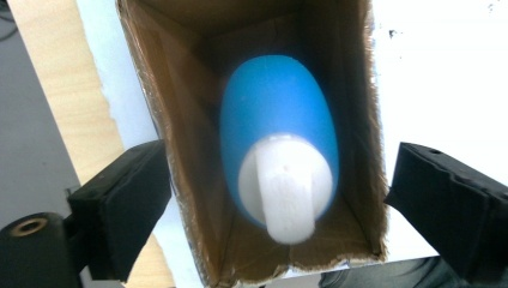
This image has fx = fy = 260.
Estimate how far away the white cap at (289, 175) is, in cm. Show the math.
Physical size ≈ 3.0 cm
Opposite edges: (265, 222), (307, 141)
Apparent size = √((307 − 265)² + (222 − 141)²) = 91 px
Depth = focal length × physical size / apparent size = 260 × 3.0 / 91 = 8.6 cm
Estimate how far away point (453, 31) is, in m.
0.248
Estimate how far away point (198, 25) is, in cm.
19.2
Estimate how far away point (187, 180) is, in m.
0.133
